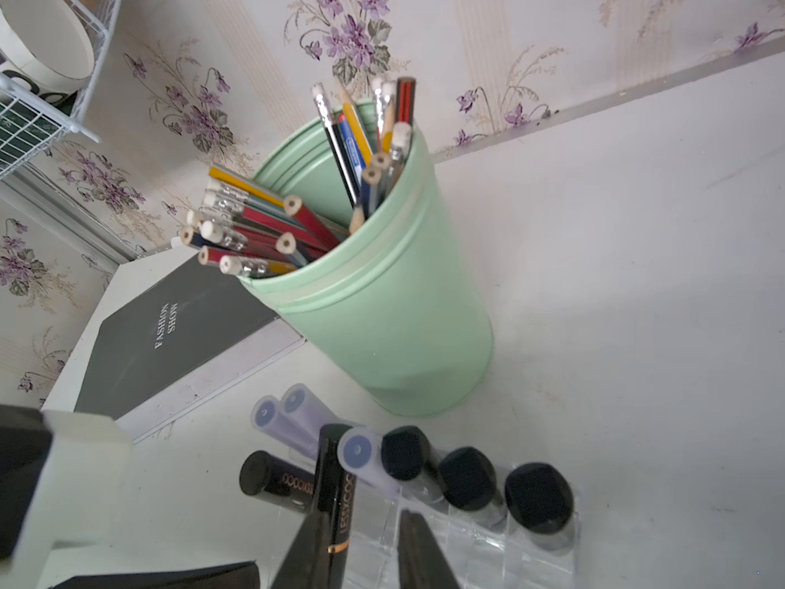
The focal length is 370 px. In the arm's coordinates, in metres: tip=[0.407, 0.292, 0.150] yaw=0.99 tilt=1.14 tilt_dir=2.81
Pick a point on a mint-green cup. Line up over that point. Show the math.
Mint-green cup: pixel (383, 302)
Where the gripper would land: (480, 571)
Gap right in the image ≈ -0.001 m
Gap up in the image ≈ 0.087 m
Image right, in the arm's axes = (cos(yaw), sin(yaw)) = (cos(0.99), sin(0.99)) = (0.549, 0.836)
Image up, in the arm's axes = (-sin(yaw), cos(yaw)) = (-0.836, 0.549)
Move = gap right * image right + gap up * image up = -0.001 * (0.549, 0.836) + 0.087 * (-0.836, 0.549) = (-0.073, 0.047) m
New position = tip + move = (0.407, 0.292) + (-0.073, 0.047) = (0.334, 0.339) m
Length of the move = sqrt((-0.073)^2 + 0.047^2) = 0.087 m
Already lined up (within 0.02 m)? 0.087 >= 0.02, so no
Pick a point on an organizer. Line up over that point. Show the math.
Organizer: pixel (516, 582)
Where the gripper would land: (480, 571)
Gap right in the image ≈ 0.017 m
Gap up in the image ≈ -0.004 m
Image right, in the arm's axes = (cos(yaw), sin(yaw)) = (cos(0.99), sin(0.99)) = (0.549, 0.836)
Image up, in the arm's axes = (-sin(yaw), cos(yaw)) = (-0.836, 0.549)
Move = gap right * image right + gap up * image up = 0.017 * (0.549, 0.836) + (-0.004) * (-0.836, 0.549) = (0.013, 0.012) m
New position = tip + move = (0.407, 0.292) + (0.013, 0.012) = (0.420, 0.304) m
Length of the move = sqrt(0.013^2 + 0.012^2) = 0.018 m
Already lined up (within 0.02 m)? 0.018 < 0.02, so yes
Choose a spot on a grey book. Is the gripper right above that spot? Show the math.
Grey book: pixel (192, 337)
Where the gripper would land: (480, 571)
Gap right in the image ≈ -0.232 m
Gap up in the image ≈ 0.178 m
Image right, in the arm's axes = (cos(yaw), sin(yaw)) = (cos(0.99), sin(0.99)) = (0.549, 0.836)
Image up, in the arm's axes = (-sin(yaw), cos(yaw)) = (-0.836, 0.549)
Move = gap right * image right + gap up * image up = -0.232 * (0.549, 0.836) + 0.178 * (-0.836, 0.549) = (-0.276, -0.096) m
New position = tip + move = (0.407, 0.292) + (-0.276, -0.096) = (0.131, 0.196) m
Length of the move = sqrt((-0.276)^2 + (-0.096)^2) = 0.292 m
Lined up (within 0.02 m)? 0.292 >= 0.02, so no
